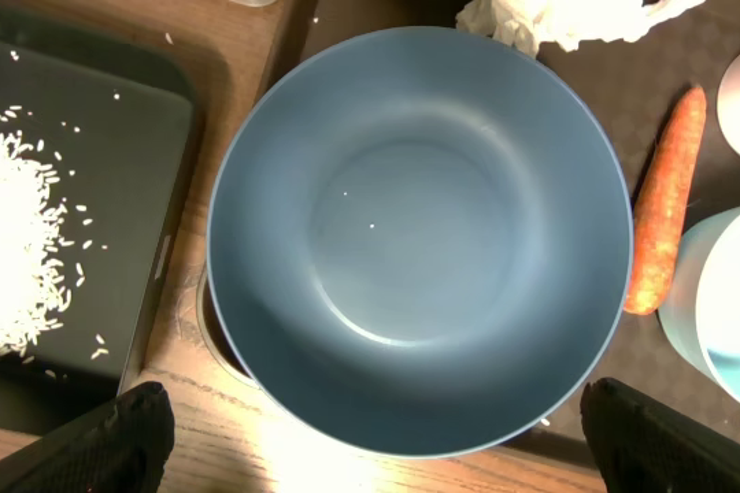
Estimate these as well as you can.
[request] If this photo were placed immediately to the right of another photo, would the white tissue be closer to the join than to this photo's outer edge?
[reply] No.
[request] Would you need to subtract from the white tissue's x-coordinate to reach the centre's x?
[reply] Yes.
